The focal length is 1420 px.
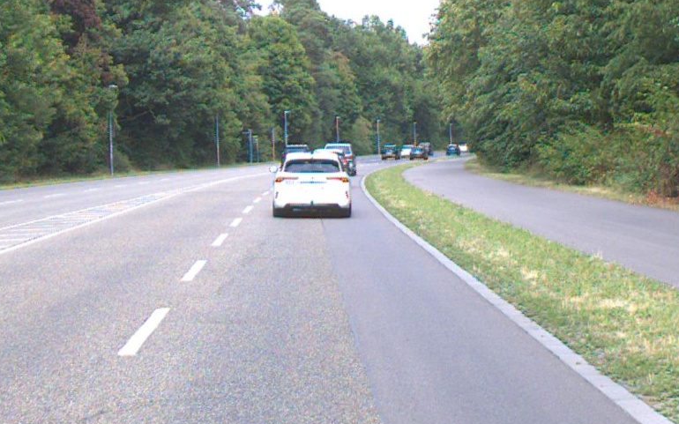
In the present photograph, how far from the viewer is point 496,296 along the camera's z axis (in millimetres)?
14847

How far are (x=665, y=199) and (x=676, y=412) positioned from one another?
78.5 feet

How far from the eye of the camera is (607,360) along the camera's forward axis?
1041 cm

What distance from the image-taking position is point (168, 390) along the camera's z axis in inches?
357

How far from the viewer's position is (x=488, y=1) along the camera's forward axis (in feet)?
259

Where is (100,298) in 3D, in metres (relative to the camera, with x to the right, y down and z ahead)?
(-2.43, 0.84, 14.56)

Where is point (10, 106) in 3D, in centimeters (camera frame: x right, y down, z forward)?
(-1576, -483, 6790)

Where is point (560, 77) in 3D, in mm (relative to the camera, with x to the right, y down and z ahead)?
(7340, -4280, 47212)

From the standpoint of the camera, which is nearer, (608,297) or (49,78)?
(608,297)

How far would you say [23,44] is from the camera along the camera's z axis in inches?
2735

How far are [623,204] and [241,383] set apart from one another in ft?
77.9

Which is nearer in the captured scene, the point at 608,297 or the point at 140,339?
the point at 140,339

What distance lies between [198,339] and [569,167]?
35859 mm

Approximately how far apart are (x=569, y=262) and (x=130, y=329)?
7.37 m

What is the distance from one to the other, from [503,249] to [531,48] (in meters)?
31.9

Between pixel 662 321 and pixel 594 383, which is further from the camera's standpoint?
pixel 662 321

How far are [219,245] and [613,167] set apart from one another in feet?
72.3

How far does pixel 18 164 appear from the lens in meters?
71.3

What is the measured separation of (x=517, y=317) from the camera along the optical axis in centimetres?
1318

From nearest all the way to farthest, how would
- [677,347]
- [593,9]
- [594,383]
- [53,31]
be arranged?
[594,383] < [677,347] < [593,9] < [53,31]

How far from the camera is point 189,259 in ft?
63.5

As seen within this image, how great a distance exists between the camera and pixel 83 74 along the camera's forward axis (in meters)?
76.7

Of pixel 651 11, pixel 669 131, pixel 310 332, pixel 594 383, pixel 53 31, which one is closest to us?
pixel 594 383
